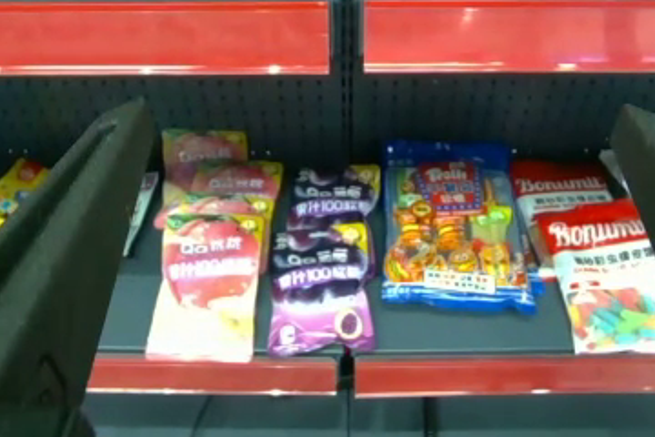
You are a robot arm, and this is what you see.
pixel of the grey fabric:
not in the image
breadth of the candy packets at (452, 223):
6.1 in
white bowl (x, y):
no white bowl in view
